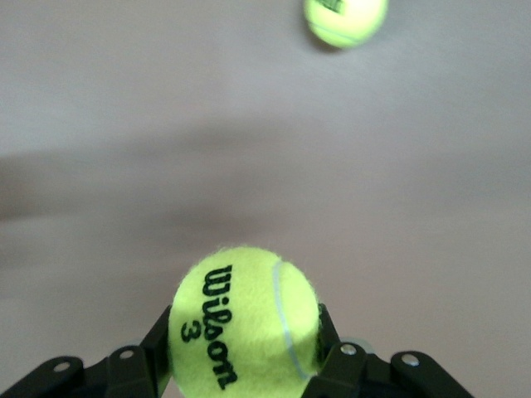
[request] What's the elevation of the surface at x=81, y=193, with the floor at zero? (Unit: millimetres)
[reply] Approximately 0 millimetres.
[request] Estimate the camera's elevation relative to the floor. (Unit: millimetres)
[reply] Approximately 363 millimetres.
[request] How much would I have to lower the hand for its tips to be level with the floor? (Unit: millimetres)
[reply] Approximately 225 millimetres.
